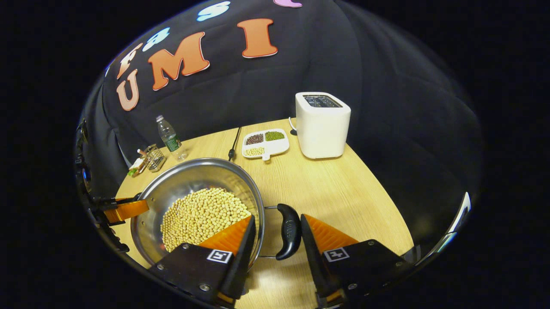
camera depth of the white toaster @ [322, 126]:
273 millimetres
estimated 3D distance, the spot at [197, 127] to the spot at [297, 226]:
695 millimetres
camera depth of the spot at [297, 226]:
119 millimetres
the divided bean dish @ [264, 143] / the pot @ [189, 178] distance:
261 millimetres
depth reading for the divided bean dish @ [264, 143]:
436 millimetres
